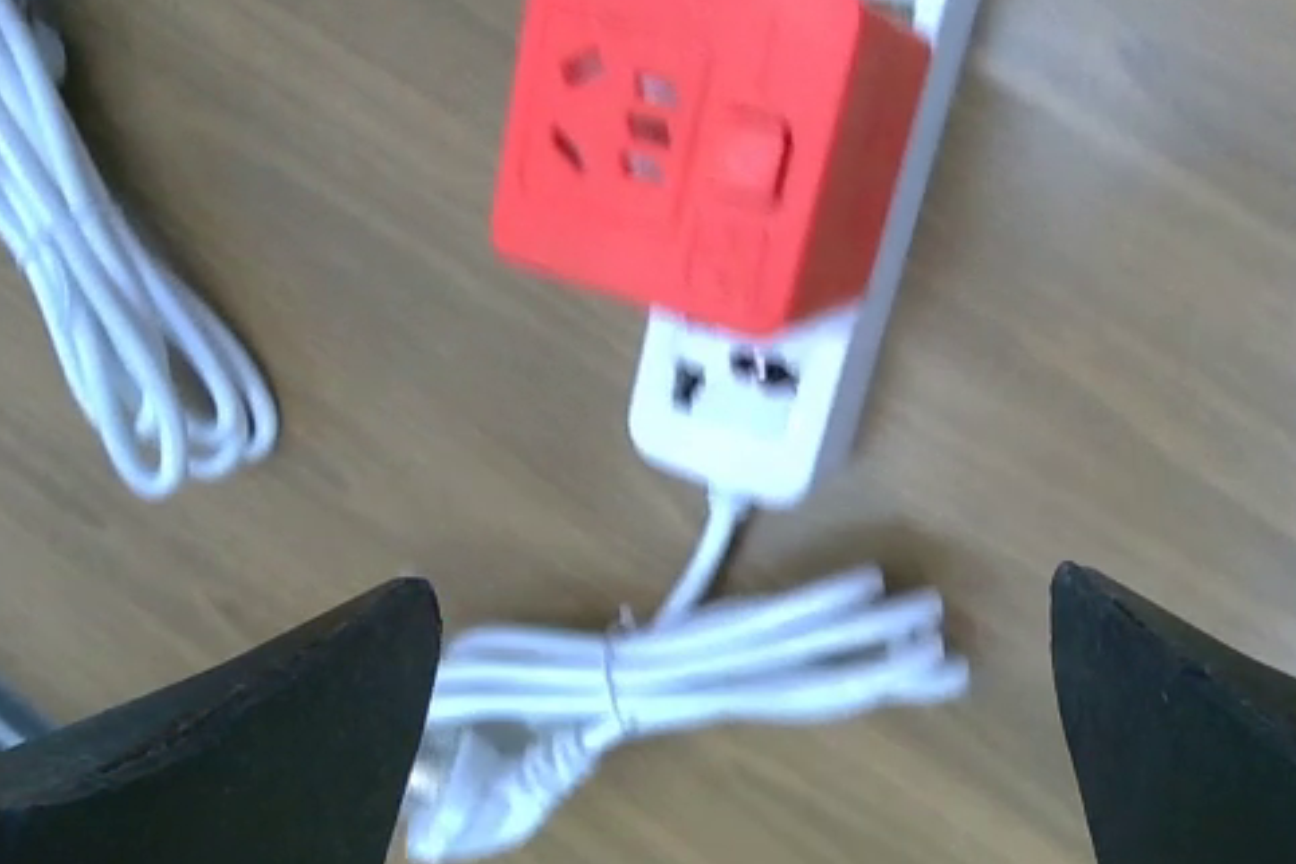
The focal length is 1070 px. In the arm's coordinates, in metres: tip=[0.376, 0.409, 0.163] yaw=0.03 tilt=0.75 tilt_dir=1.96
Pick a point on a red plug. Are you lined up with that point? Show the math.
Red plug: pixel (709, 108)
Going straight down, the gripper lands at: (917, 448)
Error right in the image ≈ -0.022 m
Error up in the image ≈ 0.073 m
Image right, in the arm's axes = (cos(yaw), sin(yaw)) = (cos(0.03), sin(0.03)) = (1.000, 0.030)
Image up, in the arm's axes = (-sin(yaw), cos(yaw)) = (-0.030, 1.000)
Move = error right × image right + error up × image up = -0.022 × (1.000, 0.030) + 0.073 × (-0.030, 1.000) = (-0.024, 0.072) m
New position = tip + move = (0.376, 0.409) + (-0.024, 0.072) = (0.352, 0.481) m
Distance to move = √((-0.024)² + 0.072²) = 0.076 m
Lined up (within 0.02 m)? 0.076 ≥ 0.02, so no
